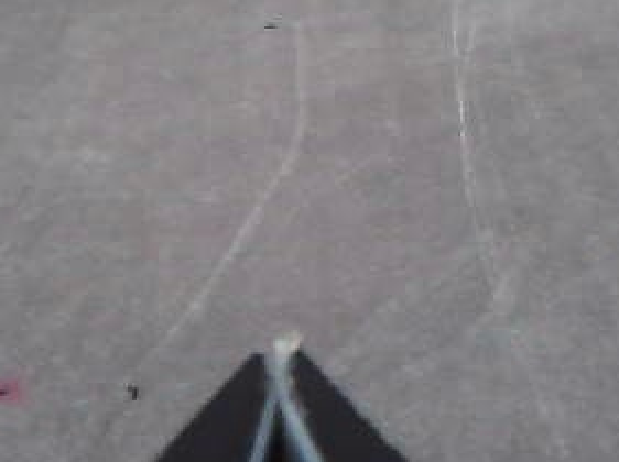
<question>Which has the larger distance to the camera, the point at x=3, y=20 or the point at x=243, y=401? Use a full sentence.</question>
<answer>Comparing the point at x=243, y=401 and the point at x=3, y=20, the more distant object is the point at x=3, y=20.</answer>
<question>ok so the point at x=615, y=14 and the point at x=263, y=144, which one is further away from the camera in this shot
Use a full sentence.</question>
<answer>Out of the point at x=615, y=14 and the point at x=263, y=144, the one further from the camera is the point at x=615, y=14.</answer>
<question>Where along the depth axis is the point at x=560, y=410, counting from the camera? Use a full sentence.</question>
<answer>The range from the camera to the point at x=560, y=410 is 285 mm.</answer>
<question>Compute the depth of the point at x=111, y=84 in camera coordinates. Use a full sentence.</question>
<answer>From the lens, the point at x=111, y=84 is about 430 mm away.</answer>
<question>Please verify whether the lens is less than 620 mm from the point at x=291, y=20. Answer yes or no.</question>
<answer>Yes.</answer>
